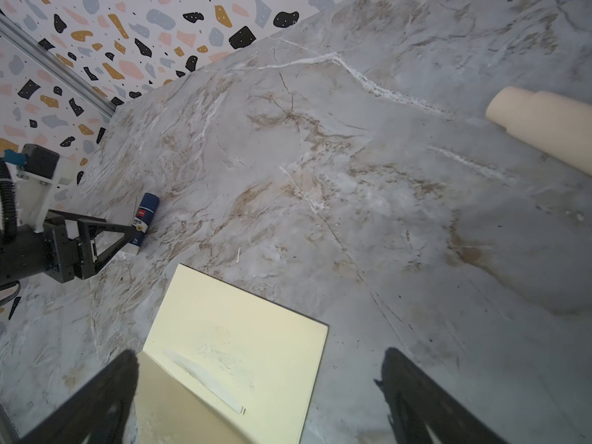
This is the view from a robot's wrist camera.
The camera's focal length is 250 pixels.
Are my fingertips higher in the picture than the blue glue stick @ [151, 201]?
no
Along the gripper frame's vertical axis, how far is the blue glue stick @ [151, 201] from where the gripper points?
down 0.076 m
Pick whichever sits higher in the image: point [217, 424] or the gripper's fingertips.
the gripper's fingertips
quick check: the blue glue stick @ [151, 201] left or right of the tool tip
left
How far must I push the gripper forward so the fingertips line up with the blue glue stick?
approx. 0.329 m
